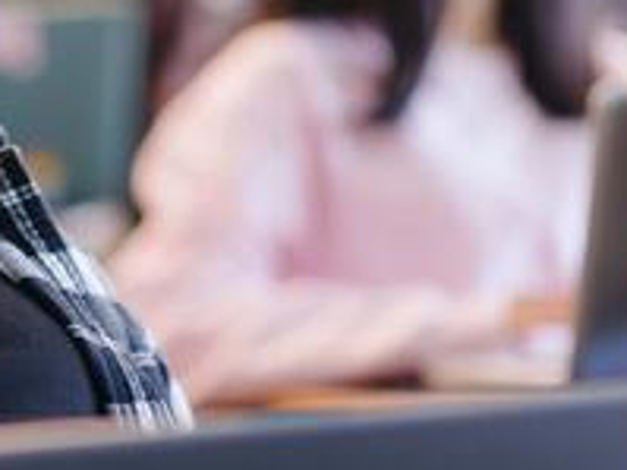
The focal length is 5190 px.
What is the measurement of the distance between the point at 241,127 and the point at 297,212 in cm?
10

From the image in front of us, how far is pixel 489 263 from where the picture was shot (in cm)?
517

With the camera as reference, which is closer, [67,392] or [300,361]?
[67,392]

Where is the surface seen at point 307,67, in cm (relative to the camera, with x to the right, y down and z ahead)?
(-1, -17, 520)

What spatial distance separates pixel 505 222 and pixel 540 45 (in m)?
0.21

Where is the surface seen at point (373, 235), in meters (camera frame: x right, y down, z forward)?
(0.06, 0.00, 5.18)

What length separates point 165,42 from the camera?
23.3 feet

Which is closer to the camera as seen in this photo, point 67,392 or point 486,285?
point 67,392

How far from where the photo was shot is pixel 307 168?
17.0 feet

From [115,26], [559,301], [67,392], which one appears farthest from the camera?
[115,26]

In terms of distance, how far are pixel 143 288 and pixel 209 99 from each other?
0.24 m

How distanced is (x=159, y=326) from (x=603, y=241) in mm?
774

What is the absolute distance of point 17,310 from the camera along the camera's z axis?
2.90 meters

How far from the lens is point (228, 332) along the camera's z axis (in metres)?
4.94

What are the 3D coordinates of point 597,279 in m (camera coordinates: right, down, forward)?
(0.24, 0.04, 4.39)

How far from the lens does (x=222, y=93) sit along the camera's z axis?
17.1 feet

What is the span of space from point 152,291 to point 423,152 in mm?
321

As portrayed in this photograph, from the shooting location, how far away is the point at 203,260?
5.08 meters

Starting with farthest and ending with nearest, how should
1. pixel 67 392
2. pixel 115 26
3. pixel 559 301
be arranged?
pixel 115 26
pixel 559 301
pixel 67 392

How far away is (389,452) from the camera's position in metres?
2.04

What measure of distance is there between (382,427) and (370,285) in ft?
10.3

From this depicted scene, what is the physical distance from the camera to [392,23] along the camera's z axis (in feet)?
17.2

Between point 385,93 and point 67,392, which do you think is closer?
point 67,392
